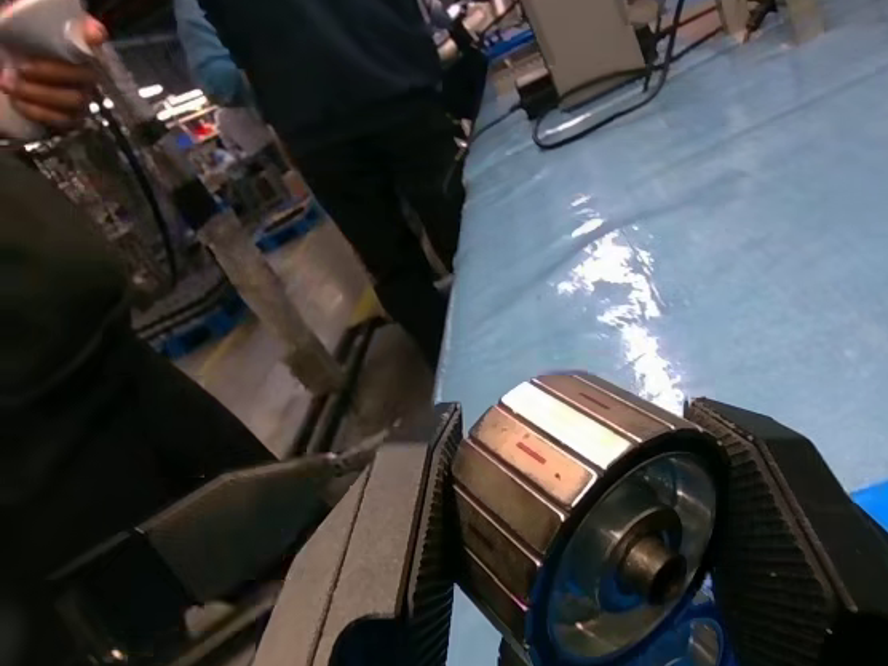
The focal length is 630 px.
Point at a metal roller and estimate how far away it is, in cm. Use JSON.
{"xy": [586, 486], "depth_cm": 7.1}
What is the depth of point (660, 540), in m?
0.07
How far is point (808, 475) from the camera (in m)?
0.07
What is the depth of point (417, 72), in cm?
113.7
